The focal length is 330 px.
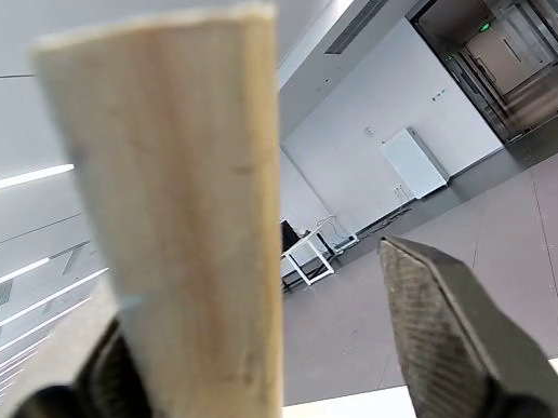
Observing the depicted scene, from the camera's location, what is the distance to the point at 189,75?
0.155 ft

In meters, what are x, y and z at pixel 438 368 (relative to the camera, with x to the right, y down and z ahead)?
(0.032, 0.032, 0.063)

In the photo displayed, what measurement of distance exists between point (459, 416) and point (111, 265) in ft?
0.22

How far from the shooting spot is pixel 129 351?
6.1 cm

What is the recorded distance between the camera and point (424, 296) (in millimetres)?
68

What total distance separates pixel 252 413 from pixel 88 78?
0.207ft

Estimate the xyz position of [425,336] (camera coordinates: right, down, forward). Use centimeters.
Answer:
(3.1, 2.7, 6.7)

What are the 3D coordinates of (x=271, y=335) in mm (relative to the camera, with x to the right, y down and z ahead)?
(-1, 23, 60)

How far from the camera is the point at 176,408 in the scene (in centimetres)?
6.1

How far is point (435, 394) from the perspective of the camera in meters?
0.07

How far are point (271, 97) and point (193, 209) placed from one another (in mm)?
21

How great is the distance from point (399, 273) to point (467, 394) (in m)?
0.03

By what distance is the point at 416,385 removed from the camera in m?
0.07

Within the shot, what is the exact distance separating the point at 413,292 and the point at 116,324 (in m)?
0.06

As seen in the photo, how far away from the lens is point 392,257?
0.08 metres

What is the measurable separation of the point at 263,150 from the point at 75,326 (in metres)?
0.05

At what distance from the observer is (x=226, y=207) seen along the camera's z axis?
0.173 feet

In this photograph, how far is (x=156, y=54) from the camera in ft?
0.15
